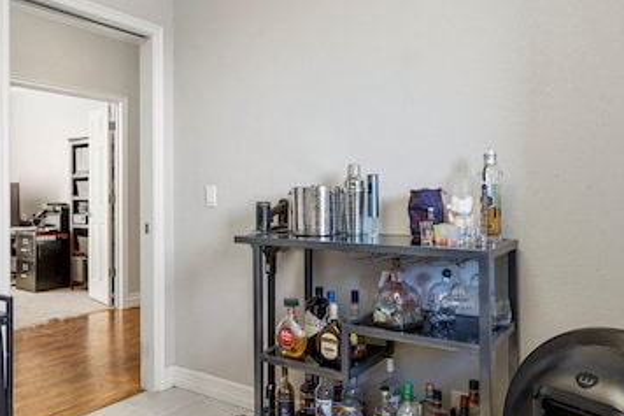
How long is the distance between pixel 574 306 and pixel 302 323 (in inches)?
41.7

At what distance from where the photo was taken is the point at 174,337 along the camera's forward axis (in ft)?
9.85

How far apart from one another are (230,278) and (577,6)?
2.02 metres

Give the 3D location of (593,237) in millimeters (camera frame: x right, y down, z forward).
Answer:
(982, 102, 1856)

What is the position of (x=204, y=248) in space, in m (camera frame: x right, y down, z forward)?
(-0.63, 0.23, 2.86)

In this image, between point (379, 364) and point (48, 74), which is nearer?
point (379, 364)

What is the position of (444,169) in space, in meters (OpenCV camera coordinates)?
(0.54, -0.16, 2.11)

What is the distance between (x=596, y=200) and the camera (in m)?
1.84

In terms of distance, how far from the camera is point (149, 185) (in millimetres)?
2912

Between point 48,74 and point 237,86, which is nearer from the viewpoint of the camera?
point 237,86

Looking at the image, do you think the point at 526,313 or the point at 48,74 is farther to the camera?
the point at 48,74

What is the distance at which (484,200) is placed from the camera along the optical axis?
6.30 ft

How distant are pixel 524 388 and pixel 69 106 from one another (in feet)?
21.6

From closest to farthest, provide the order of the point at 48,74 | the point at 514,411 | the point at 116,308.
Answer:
the point at 514,411 → the point at 48,74 → the point at 116,308

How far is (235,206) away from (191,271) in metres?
0.51

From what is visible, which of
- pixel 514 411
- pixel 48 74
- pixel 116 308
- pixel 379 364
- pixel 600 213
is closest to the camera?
pixel 514 411

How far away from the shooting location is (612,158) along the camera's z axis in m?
1.81

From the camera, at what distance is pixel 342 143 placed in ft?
7.74

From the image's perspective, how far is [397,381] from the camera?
226 cm

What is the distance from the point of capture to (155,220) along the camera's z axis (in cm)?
290

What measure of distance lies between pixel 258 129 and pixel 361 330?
1.27 m

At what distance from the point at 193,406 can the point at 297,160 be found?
1449 millimetres

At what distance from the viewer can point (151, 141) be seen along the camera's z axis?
290 centimetres
